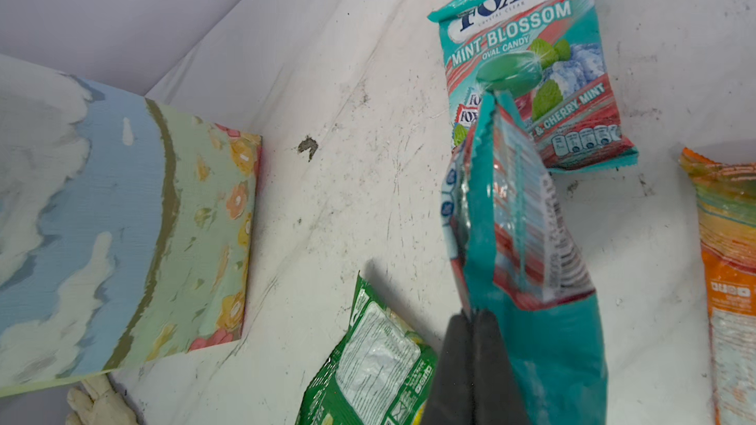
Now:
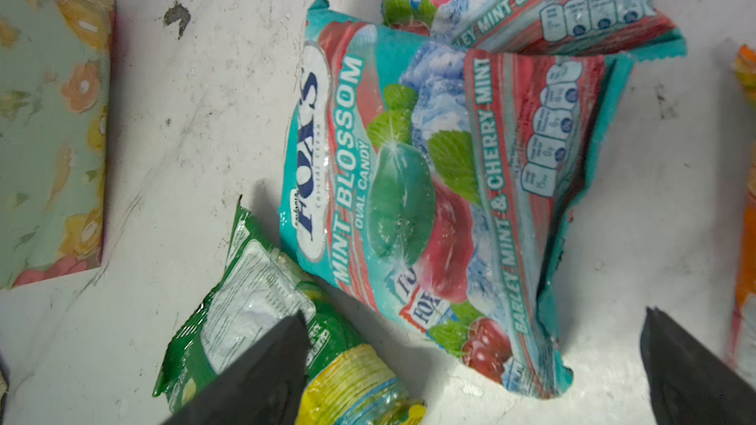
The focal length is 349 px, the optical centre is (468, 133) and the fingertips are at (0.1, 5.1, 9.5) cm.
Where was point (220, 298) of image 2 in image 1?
[351, 347]
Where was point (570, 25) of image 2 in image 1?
[570, 146]
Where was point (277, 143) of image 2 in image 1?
[382, 231]
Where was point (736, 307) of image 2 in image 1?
[709, 320]
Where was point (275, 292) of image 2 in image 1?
[391, 339]
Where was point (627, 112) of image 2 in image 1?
[622, 193]
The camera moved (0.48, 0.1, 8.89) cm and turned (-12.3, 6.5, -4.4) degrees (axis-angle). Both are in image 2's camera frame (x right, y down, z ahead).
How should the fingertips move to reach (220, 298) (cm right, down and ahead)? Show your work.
Match in image 1: (351, 347)
Lens distortion: small
Corrected for the turn = (351, 347) rotated by (12.3, -6.5, 4.4) degrees = (306, 252)
Disparity in x = 306 - 220 = 86 px
Pixels from centre = 306 - 468 = -162 px
Depth = (focal length · move right - pixels from centre · move ahead) / disparity = (349 · 0.48 - (-162) · 8.89) / 86 = (167.52 - (-1440.18)) / 86 = 1607.7 / 86 = 18.7 cm
Right of the camera ≈ -13.3 cm
Down from the camera ≈ 8.3 cm
From the fingertips = (right, down, depth) - fingertips = (-13.3, 8.3, 18.7) - (0.1, 5.1, 9.5) = (-13.4, 3.2, 9.2) cm
If I closed now, would that point be between the fingertips? no
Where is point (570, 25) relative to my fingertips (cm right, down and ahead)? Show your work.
Match in image 1: (570, 146)
Lens distortion: small, but non-square pixels can throw off triangulation
Depth by eye ≈ 12.5 cm
Right of the camera ≈ 3.7 cm
Down from the camera ≈ -3.6 cm
From the fingertips = (right, down, depth) - fingertips = (3.7, -3.6, 12.5) - (0.1, 5.1, 9.5) = (3.6, -8.7, 3.0) cm
If I closed now, would that point be between the fingertips? no
